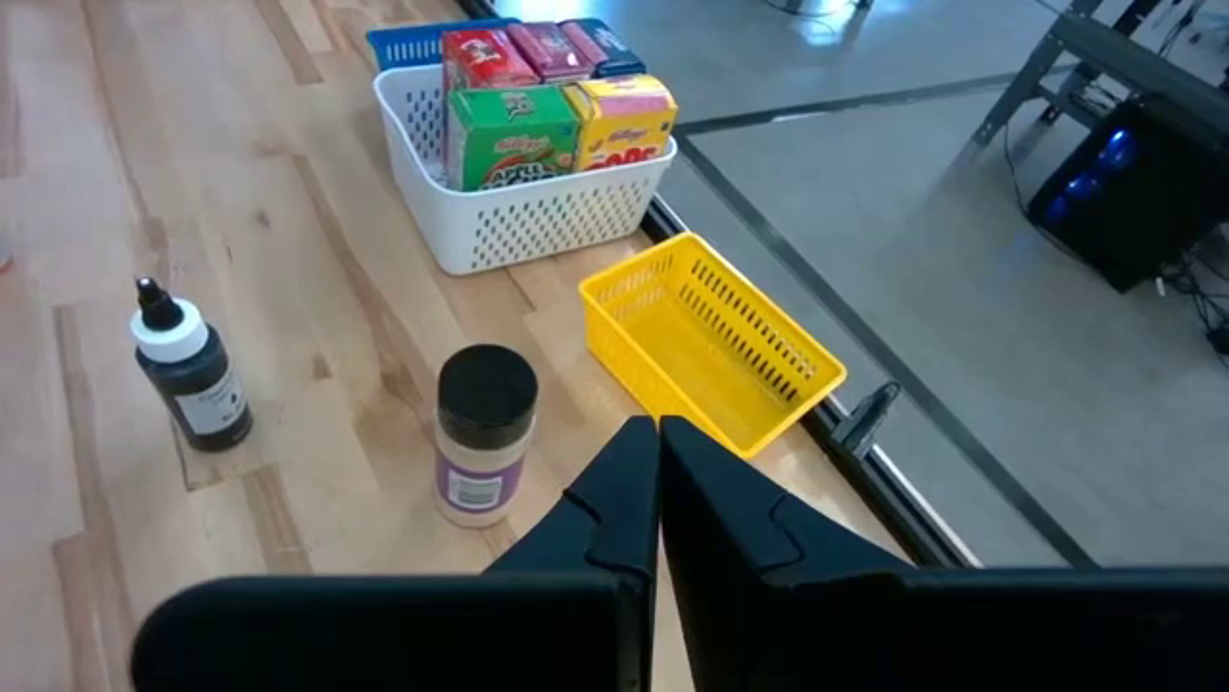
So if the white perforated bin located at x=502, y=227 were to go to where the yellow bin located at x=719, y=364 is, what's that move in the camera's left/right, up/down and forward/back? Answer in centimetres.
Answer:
right: 15.2, down: 9.3, forward: 3.0
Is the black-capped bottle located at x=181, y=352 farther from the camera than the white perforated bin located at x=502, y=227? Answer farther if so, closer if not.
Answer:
closer
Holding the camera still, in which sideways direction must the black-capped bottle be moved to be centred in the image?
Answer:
right
